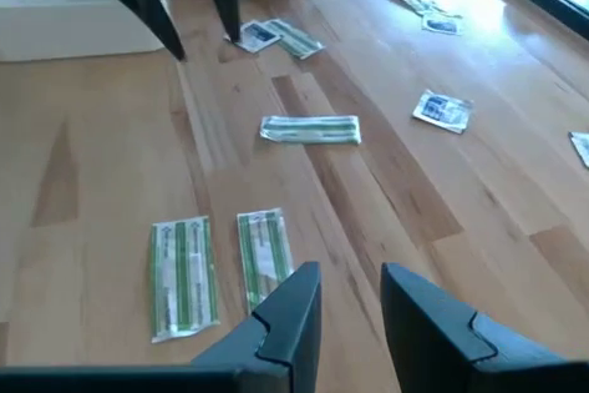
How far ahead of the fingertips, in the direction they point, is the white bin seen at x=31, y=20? 319 mm.
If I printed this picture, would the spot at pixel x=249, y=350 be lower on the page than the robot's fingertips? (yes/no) Yes.
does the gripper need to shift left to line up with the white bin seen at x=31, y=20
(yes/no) Yes.
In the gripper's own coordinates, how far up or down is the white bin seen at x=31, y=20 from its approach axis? Up: 88 mm.
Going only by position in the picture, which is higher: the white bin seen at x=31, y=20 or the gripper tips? The white bin seen at x=31, y=20.
